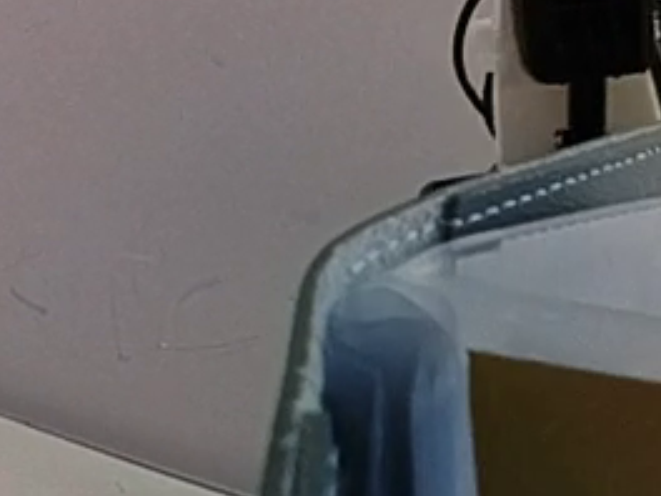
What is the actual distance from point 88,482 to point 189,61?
39.1 cm

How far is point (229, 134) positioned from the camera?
772 mm

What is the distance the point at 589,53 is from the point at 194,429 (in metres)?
0.694

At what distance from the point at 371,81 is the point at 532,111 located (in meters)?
0.546

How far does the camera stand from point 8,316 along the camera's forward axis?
2.682 feet

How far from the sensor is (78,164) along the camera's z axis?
784 millimetres

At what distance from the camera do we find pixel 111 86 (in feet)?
2.519

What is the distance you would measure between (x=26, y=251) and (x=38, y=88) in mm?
158

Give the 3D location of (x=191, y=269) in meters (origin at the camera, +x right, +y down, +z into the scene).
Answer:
(-0.131, 0.019, 0.799)

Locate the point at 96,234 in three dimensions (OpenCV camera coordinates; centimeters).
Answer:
(-22.3, -1.6, 79.7)

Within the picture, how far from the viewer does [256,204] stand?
78.4 centimetres

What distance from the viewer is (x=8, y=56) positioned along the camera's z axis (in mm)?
766

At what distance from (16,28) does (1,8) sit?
0.026 m

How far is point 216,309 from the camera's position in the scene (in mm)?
807

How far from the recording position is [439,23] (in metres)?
0.740

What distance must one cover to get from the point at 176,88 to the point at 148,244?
147 millimetres

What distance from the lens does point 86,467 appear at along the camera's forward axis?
76.2 centimetres

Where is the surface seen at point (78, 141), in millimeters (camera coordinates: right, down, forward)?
(-236, -103, 780)
